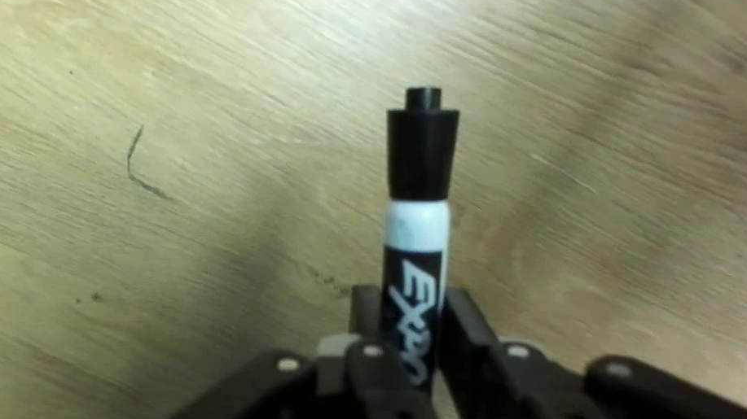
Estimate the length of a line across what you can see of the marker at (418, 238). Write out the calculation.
Physical size ≈ 1.6 cm
Edge pixels: (386, 236), (448, 241)
Size in the image = sqrt((448 - 386)^2 + (241 - 236)^2) = 62 px
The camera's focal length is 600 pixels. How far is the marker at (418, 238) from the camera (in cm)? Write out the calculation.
Distance from the camera = focal length * physical size / size in the image = 600 * 1.6 / 62 = 15.5 cm
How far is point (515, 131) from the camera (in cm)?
29.8
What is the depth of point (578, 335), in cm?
34.0
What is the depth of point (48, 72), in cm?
29.0
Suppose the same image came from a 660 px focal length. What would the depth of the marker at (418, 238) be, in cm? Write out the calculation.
Distance from the camera = focal length * physical size / size in the image = 660 * 1.6 / 62 = 17.0 cm
